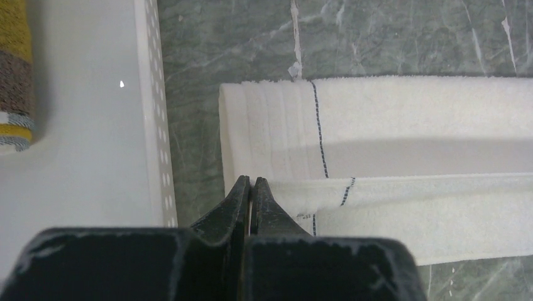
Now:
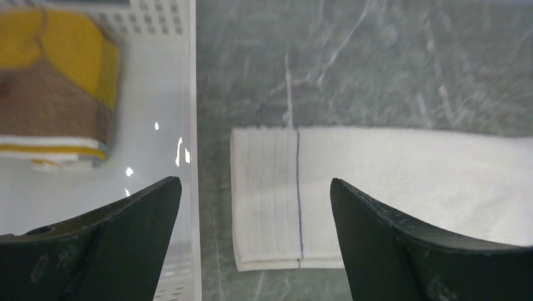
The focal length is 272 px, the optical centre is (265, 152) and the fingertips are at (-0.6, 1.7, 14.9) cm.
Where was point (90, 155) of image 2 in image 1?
[6, 136]
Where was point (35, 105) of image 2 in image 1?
out of view
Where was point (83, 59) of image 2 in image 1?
out of view
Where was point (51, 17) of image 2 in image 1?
out of view
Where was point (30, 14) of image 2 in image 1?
out of view
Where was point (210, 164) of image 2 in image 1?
[189, 143]
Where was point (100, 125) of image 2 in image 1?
[7, 86]
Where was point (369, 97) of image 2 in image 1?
[406, 39]
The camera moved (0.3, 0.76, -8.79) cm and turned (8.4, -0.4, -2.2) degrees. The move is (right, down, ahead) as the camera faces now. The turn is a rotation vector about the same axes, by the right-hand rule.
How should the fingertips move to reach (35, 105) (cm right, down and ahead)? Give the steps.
In image 1: out of view, so can't triangulate
Estimated depth ~ 22.6 cm
Right of the camera ~ -19.4 cm
Down from the camera ~ -3.9 cm
From the fingertips = (right, down, depth) - fingertips = (-19.4, -3.9, 22.6) - (-0.6, 1.7, 14.9) = (-18.8, -5.6, 7.7) cm
Would the fingertips close on that exact spot? no
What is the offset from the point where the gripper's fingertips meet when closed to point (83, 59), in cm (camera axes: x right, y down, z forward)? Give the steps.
In image 1: out of view, so can't triangulate
Estimated depth ~ 24.4 cm
Right of the camera ~ -16.5 cm
Down from the camera ~ -8.5 cm
From the fingertips = (right, down, depth) - fingertips = (-16.5, -8.5, 24.4) - (-0.6, 1.7, 14.9) = (-15.9, -10.2, 9.5) cm
Would the fingertips close on that exact spot? no
